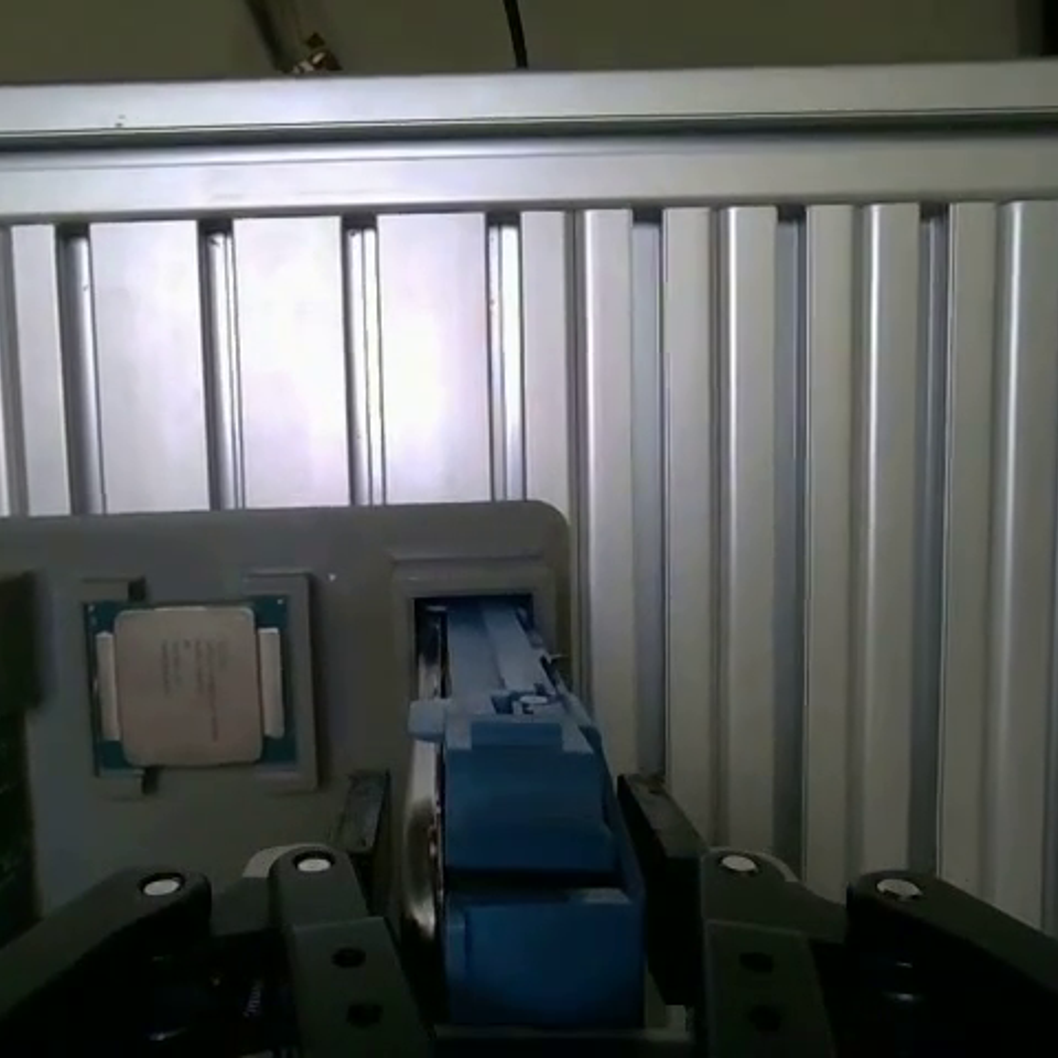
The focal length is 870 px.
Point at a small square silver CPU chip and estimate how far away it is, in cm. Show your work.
Position in the image: (184, 660)
Edges: (182, 608), (193, 766)
Size in the image = √((193 − 182)² + (766 − 608)²) = 158 px
True size ≈ 4.2 cm
Depth = focal length × true size ÷ size in the image = 870 × 4.2 ÷ 158 = 23.1 cm
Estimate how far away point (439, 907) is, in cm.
10.2
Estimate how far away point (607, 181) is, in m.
0.234
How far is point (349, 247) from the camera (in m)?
0.237
